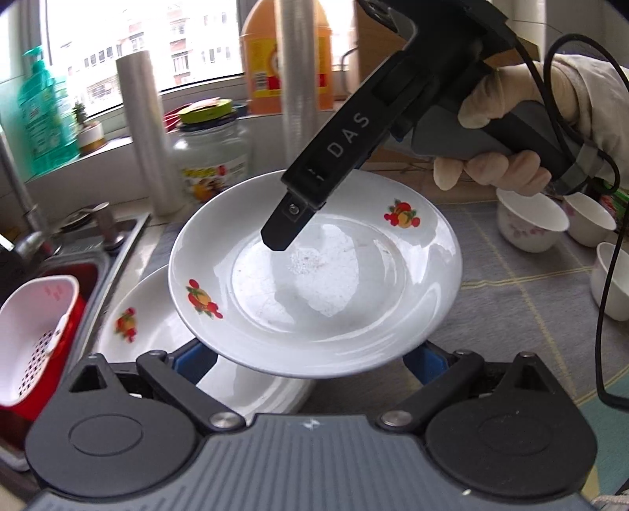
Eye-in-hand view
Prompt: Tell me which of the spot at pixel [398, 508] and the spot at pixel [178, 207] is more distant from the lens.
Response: The spot at pixel [178, 207]

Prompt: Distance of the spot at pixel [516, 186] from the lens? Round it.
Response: 14 centimeters

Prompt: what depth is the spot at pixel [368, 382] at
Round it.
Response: 20 centimeters

